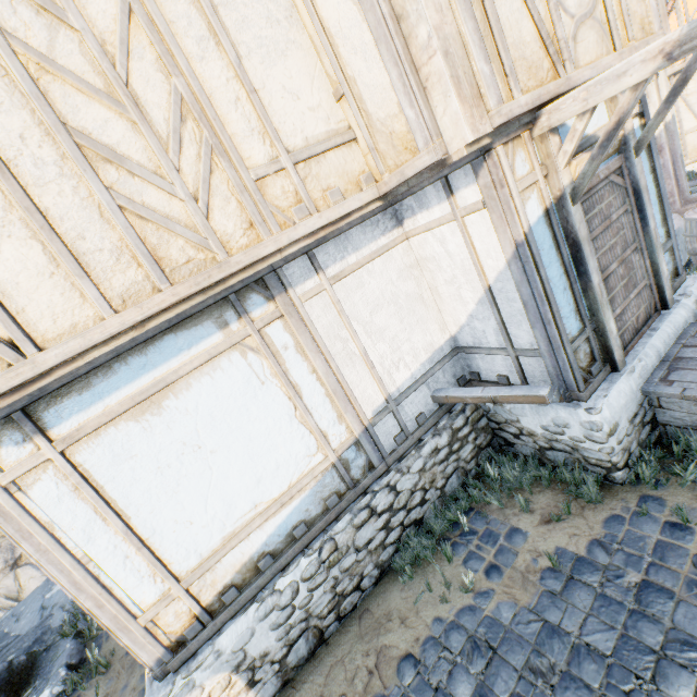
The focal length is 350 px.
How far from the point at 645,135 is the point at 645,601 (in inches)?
186

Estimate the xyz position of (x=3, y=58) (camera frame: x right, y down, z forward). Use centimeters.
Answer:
(-227, -191, 230)

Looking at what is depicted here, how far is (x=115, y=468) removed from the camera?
3.18 metres

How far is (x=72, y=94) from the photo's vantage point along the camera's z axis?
2.49 m

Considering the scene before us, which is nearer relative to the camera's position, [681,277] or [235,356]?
[235,356]

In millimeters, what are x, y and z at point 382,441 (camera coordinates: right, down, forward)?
(450, 1220, 4566)

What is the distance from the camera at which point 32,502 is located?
2902 millimetres

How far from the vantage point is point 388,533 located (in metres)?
4.39

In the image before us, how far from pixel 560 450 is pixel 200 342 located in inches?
174

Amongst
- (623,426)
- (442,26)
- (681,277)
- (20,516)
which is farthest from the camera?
(681,277)

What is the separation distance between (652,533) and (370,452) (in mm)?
2920

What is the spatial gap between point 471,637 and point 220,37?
586 centimetres

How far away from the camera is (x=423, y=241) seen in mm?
4469

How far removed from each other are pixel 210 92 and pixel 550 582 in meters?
5.50

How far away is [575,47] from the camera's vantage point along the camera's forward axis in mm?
3373

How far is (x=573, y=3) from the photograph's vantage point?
334cm

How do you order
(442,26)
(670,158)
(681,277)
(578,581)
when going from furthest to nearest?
(670,158) → (681,277) → (578,581) → (442,26)

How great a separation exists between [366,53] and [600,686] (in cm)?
541

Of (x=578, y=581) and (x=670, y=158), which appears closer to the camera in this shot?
(x=578, y=581)

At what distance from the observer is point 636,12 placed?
12.8 feet

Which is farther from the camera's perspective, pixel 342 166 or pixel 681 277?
pixel 681 277

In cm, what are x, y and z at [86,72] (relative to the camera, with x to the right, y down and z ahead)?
(-190, -200, 253)

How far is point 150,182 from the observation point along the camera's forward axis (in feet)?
8.90
